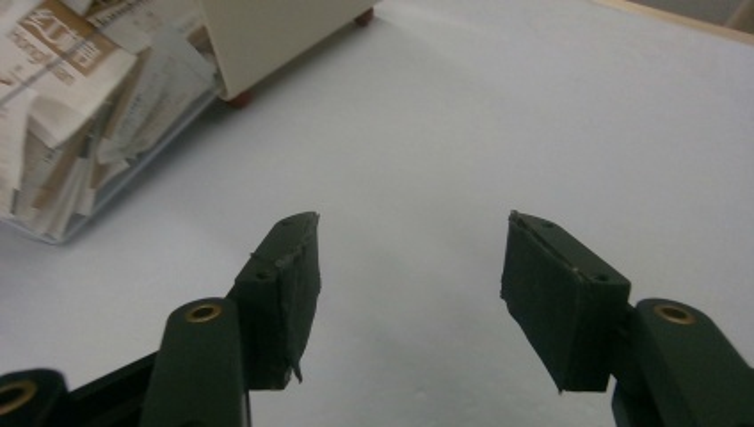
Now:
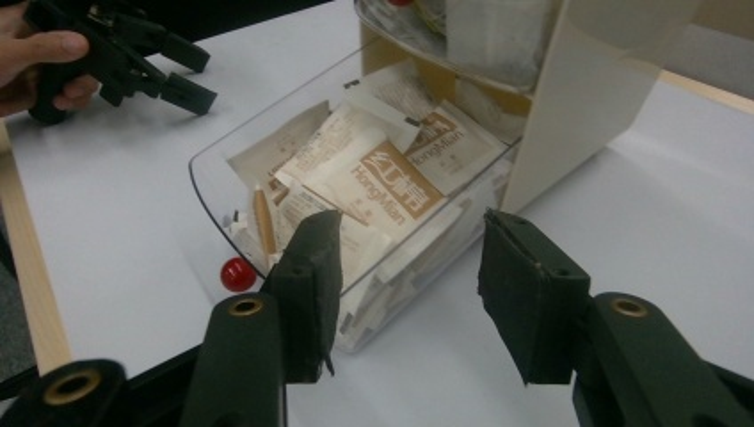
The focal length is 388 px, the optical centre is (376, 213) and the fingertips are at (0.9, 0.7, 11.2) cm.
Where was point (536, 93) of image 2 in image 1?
out of view
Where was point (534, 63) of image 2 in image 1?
out of view
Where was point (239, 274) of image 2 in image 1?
out of view
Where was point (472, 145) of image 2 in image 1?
[176, 1]
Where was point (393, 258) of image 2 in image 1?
[65, 122]
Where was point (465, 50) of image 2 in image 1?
out of view
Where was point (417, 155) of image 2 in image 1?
[102, 16]
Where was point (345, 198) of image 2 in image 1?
[4, 67]
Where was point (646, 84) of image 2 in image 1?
out of view
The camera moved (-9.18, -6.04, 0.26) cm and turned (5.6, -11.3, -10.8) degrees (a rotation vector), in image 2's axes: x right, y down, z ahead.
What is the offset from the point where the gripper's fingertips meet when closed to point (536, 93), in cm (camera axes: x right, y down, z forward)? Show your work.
Same point in image 1: out of view, so can't triangulate
Depth by eye ≈ 15.7 cm
Right of the camera = (x - centre x) · depth / focal length = (536 - 376) · 15.7 / 388 = 6.5 cm
Down from the camera = (y - centre y) · depth / focal length = (93 - 213) · 15.7 / 388 = -4.9 cm
From the fingertips = (right, down, depth) - fingertips = (6.5, -4.9, 15.7) - (0.9, 0.7, 11.2) = (5.6, -5.6, 4.5) cm
If I closed now, would that point be between the fingertips? no
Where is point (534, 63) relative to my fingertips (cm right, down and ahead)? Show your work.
Same point in image 1: out of view, so can't triangulate
Depth by eye ≈ 14.8 cm
Right of the camera = (x - centre x) · depth / focal length = (534 - 376) · 14.8 / 388 = 6.0 cm
Down from the camera = (y - centre y) · depth / focal length = (63 - 213) · 14.8 / 388 = -5.7 cm
From the fingertips = (right, down, depth) - fingertips = (6.0, -5.7, 14.8) - (0.9, 0.7, 11.2) = (5.1, -6.4, 3.6) cm
If I closed now, would that point be between the fingertips? no
